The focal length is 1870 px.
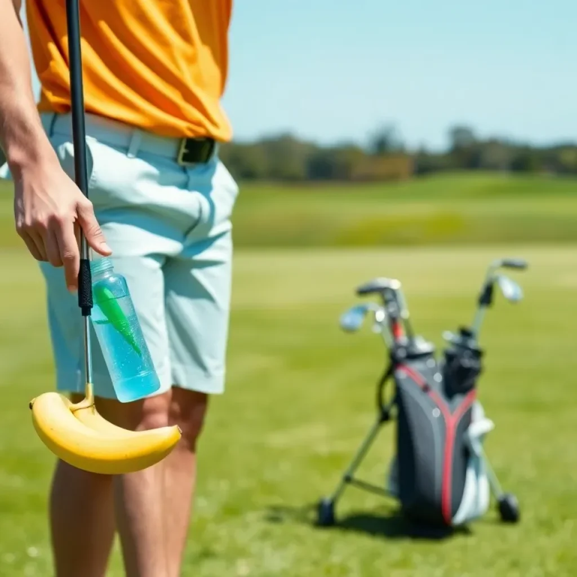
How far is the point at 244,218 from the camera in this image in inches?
2944

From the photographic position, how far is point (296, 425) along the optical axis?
9746 mm

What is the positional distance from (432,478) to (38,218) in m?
3.22

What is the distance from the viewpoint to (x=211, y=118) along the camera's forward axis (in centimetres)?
381

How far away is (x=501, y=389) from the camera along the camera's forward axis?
1149 cm

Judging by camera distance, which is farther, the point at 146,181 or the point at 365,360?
the point at 365,360

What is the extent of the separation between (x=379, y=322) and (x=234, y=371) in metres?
6.57

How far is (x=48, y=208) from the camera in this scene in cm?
299

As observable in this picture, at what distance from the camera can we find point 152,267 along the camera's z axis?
3690 mm

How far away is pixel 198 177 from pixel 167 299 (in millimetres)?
266

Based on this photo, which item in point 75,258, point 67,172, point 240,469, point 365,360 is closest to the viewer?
point 75,258

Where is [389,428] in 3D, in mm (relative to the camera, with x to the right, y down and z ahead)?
(502, 699, 9314)

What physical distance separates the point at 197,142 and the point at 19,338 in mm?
12720

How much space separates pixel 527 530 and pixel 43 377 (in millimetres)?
6929

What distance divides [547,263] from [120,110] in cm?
2752

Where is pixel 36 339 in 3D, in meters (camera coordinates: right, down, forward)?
(-2.19, 0.44, 16.23)

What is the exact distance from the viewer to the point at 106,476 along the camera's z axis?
386 centimetres

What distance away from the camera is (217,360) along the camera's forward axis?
160 inches

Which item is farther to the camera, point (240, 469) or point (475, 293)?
point (475, 293)

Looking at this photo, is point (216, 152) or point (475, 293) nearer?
point (216, 152)

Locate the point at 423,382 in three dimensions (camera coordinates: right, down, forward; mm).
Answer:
(458, 320, 6333)

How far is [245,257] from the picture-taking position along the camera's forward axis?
37000 millimetres

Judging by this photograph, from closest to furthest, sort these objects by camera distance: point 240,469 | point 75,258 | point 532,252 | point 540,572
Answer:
point 75,258 → point 540,572 → point 240,469 → point 532,252
